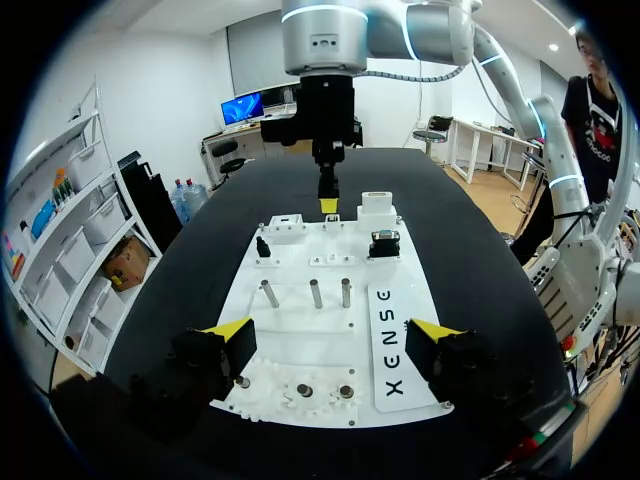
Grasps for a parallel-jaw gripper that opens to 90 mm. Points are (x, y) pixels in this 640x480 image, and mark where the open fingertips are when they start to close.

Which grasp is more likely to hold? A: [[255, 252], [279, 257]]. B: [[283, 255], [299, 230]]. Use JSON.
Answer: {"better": "A", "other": "misses"}

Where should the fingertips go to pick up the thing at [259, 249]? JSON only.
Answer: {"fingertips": [[252, 261], [278, 252]]}

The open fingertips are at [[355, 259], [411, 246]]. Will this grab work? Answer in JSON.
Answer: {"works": true}

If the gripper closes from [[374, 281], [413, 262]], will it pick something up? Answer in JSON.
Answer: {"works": false, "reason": "misses"}

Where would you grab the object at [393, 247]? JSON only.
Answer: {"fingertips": [[365, 259], [402, 245]]}

